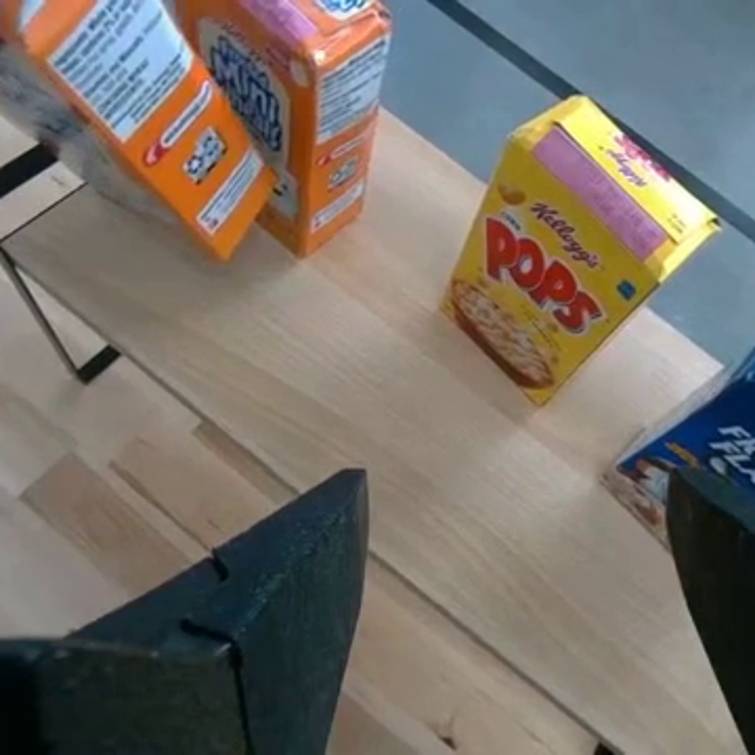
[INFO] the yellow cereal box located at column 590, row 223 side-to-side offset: Right: 3.4 centimeters
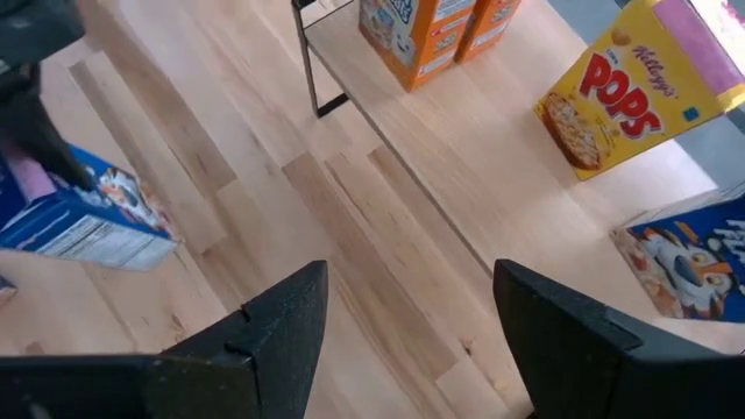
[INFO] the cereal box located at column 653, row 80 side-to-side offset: Right: 13.9 centimeters
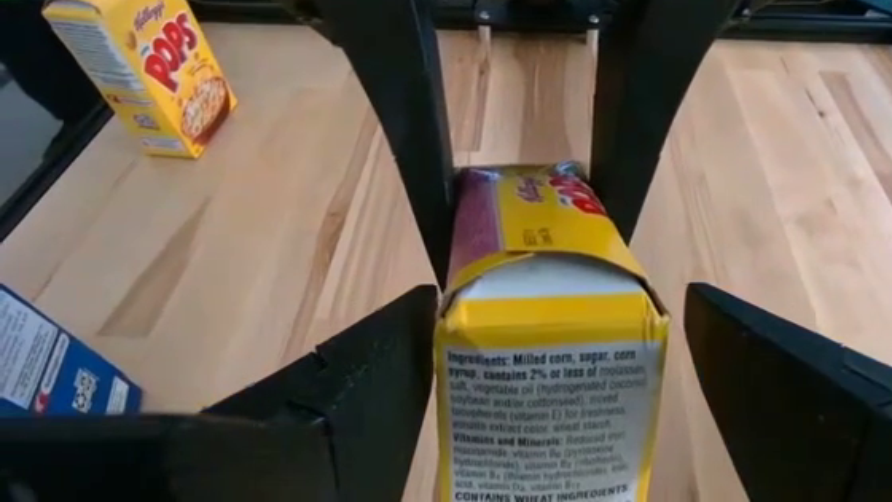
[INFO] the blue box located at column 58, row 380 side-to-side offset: Left: 21.1 centimeters
